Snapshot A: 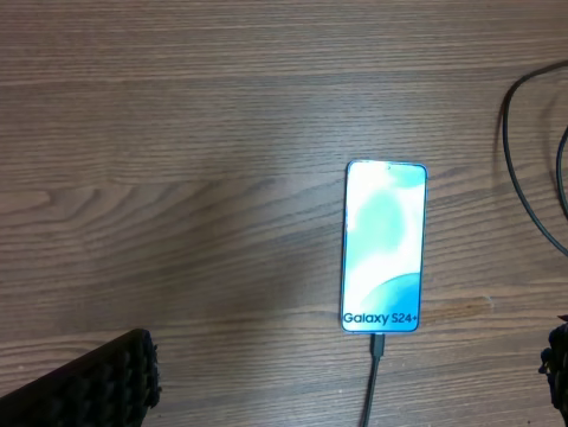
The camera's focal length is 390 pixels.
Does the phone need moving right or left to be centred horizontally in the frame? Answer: Left.
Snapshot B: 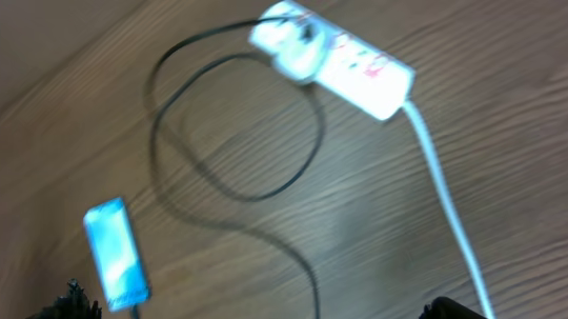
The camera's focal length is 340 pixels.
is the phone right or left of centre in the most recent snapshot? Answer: Left.
